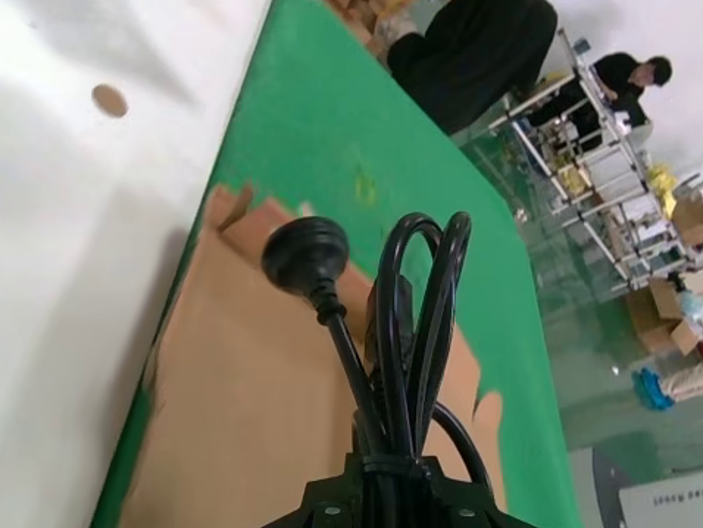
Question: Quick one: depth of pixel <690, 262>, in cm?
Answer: 522.5 centimetres.

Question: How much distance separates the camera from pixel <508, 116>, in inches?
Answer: 178.4 inches.

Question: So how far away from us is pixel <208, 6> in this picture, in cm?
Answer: 56.6 centimetres.

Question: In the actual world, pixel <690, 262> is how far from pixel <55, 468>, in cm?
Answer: 591.8 centimetres.

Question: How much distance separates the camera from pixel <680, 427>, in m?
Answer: 4.766 metres.

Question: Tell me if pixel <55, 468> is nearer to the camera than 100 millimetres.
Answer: No.

